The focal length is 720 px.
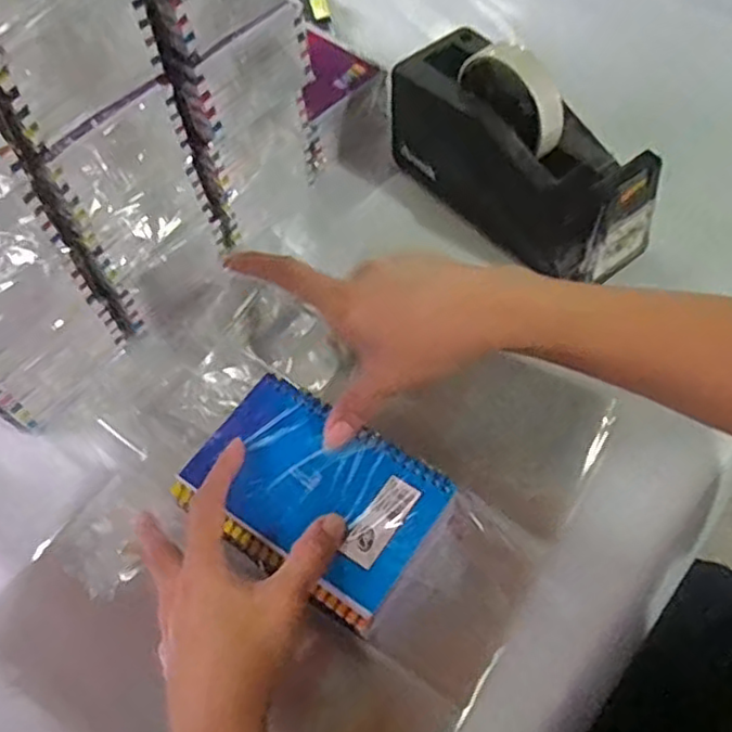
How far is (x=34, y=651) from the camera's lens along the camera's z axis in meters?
0.388

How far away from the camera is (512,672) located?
15.26 inches

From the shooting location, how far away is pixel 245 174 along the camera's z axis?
19.44 inches

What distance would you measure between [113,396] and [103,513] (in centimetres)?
8.5

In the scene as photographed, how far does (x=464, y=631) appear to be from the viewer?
40.0cm

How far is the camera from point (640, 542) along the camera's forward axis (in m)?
0.415

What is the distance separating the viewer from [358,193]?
0.575 m

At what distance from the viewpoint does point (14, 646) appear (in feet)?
1.269

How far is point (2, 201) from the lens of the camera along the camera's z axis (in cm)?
36.3

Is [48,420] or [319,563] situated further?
[48,420]

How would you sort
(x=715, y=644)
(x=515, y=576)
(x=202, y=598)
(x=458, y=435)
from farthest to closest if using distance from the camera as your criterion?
(x=715, y=644), (x=458, y=435), (x=515, y=576), (x=202, y=598)

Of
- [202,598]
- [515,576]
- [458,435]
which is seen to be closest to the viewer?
[202,598]

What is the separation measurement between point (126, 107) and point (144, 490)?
0.752 feet

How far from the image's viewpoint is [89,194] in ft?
1.324

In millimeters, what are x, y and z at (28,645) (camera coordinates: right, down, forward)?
(-186, 154, 389)

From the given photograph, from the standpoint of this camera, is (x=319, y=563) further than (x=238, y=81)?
No

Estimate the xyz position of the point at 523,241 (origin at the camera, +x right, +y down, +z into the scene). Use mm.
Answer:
(111, -88, 511)

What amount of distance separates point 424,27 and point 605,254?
1.190ft

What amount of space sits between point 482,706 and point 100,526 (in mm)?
243

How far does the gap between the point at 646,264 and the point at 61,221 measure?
406mm

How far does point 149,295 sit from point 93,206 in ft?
0.300

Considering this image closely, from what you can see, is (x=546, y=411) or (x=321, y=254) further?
(x=321, y=254)

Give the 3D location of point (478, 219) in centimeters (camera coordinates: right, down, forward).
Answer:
(8.4, -11.0, 54.2)
